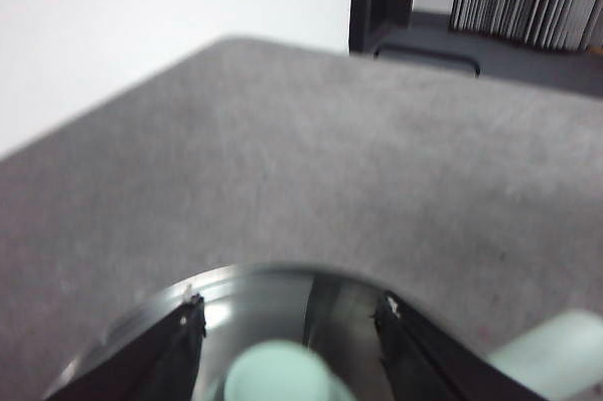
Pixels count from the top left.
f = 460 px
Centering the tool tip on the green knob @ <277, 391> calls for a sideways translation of 0.005 meters left.
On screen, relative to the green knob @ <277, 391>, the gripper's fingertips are higher.
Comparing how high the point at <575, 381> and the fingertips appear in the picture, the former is lower.
